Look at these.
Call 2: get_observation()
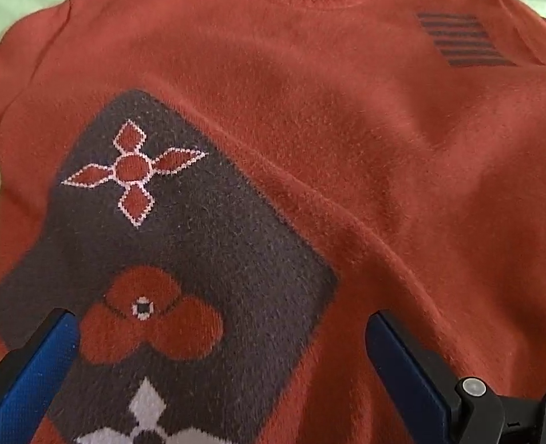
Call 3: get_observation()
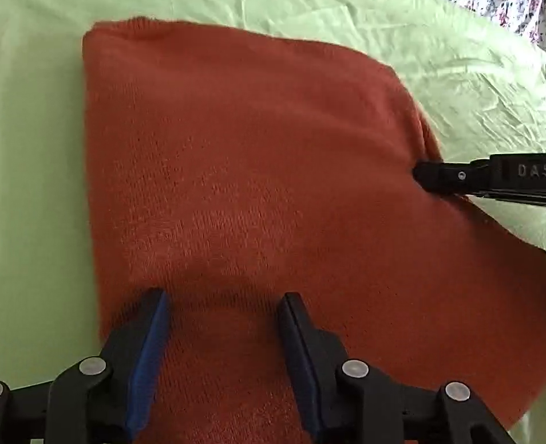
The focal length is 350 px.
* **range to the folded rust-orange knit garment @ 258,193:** 14.2 cm
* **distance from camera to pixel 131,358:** 7.6 cm
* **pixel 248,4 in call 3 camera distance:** 31.9 cm
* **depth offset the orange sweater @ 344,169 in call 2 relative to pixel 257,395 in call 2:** 5.0 cm
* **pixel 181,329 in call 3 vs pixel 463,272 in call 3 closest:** pixel 181,329 in call 3
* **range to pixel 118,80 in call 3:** 15.6 cm
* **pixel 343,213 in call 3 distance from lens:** 15.3 cm
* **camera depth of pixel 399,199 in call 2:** 17.2 cm
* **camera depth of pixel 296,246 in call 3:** 13.6 cm
